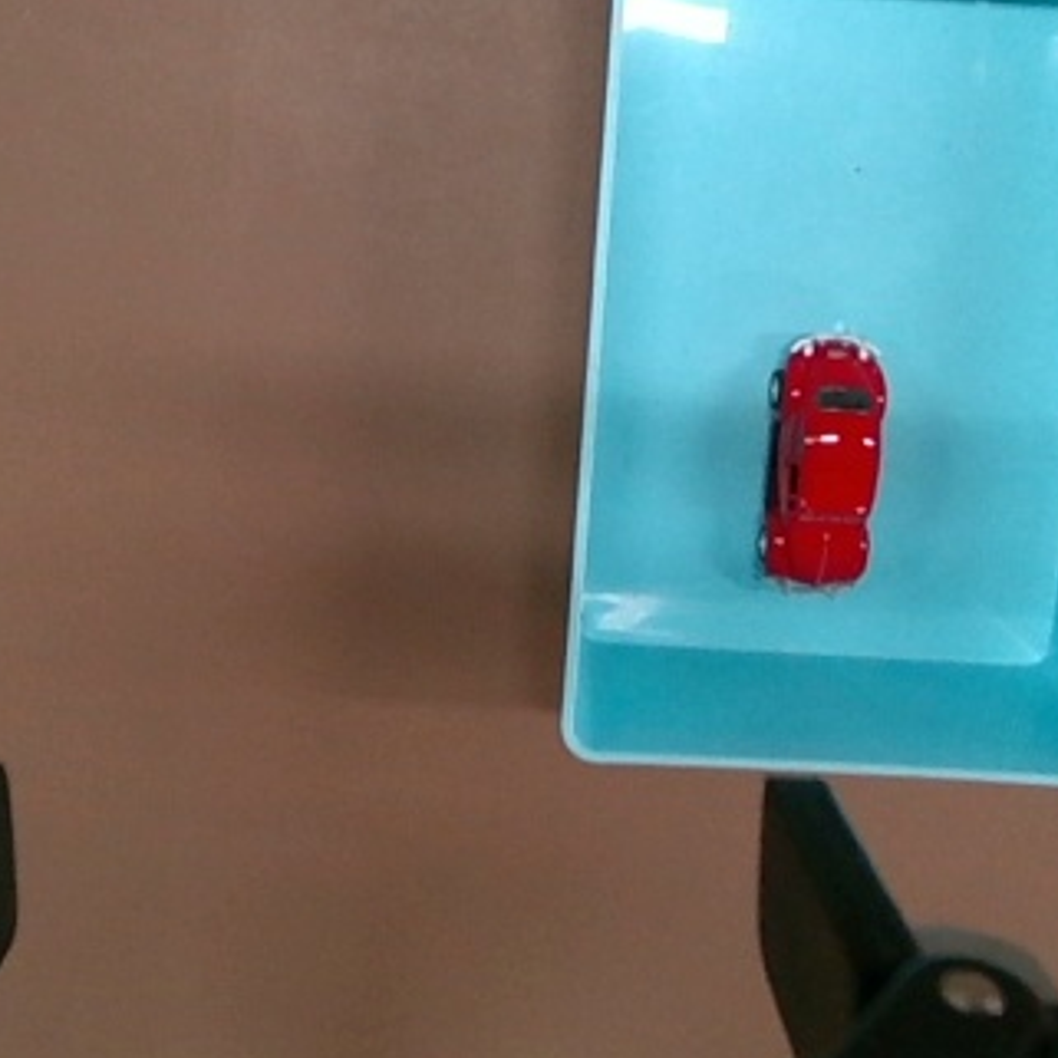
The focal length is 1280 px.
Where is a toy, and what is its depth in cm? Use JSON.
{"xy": [828, 387], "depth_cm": 52.8}
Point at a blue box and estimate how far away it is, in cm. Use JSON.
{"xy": [954, 143], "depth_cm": 55.1}
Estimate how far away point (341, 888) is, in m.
0.603
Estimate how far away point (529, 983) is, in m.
0.608
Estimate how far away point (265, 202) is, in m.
0.562
